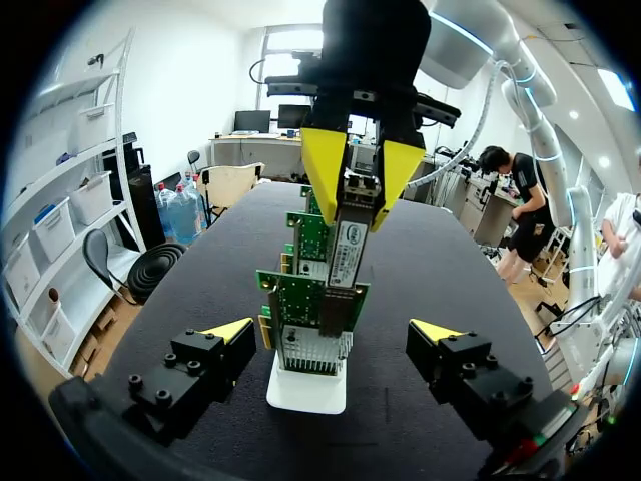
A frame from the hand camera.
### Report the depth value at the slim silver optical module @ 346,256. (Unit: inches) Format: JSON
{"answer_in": 4.1}

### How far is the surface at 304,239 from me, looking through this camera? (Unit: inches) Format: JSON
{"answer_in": 7.6}

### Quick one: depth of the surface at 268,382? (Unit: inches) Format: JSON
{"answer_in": 7.2}

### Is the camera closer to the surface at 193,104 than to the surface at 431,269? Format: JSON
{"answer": false}

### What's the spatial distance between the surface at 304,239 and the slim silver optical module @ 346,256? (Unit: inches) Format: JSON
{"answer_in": 3.7}

